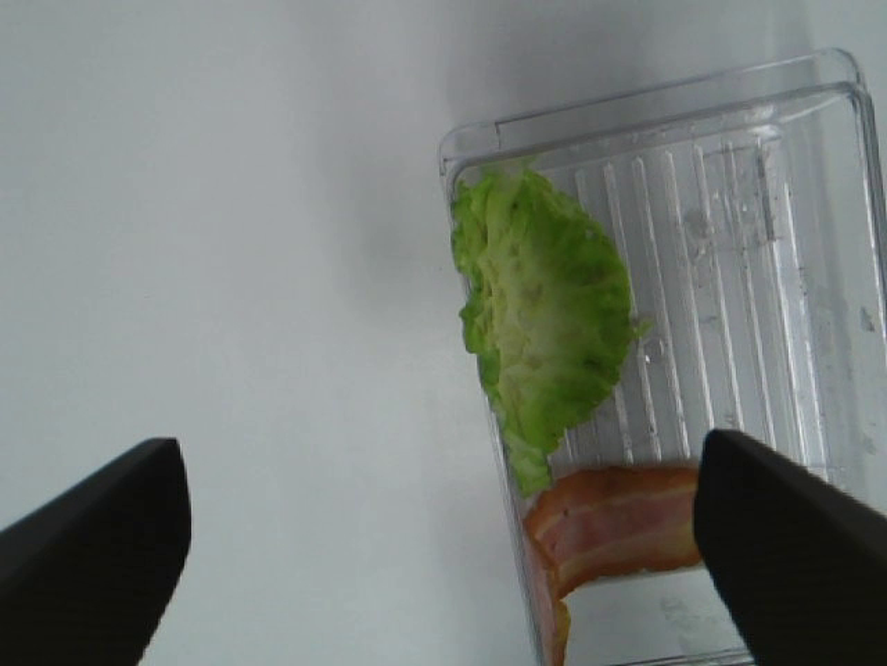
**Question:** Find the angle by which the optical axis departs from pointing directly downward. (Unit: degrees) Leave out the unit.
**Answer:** 9

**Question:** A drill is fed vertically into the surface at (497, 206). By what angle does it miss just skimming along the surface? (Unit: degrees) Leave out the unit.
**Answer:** 37

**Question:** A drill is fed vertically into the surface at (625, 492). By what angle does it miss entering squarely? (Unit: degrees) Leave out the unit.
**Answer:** 5

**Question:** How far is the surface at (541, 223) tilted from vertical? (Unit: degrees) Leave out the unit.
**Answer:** 70

